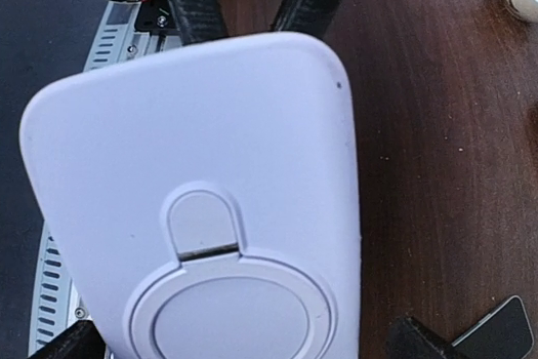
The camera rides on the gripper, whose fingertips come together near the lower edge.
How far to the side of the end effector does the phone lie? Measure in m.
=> About 0.250 meters to the right.
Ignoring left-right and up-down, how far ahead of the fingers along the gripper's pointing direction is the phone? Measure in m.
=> Around 0.087 meters forward.
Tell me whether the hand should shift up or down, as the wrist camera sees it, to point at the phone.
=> It has to go down to point at the phone.
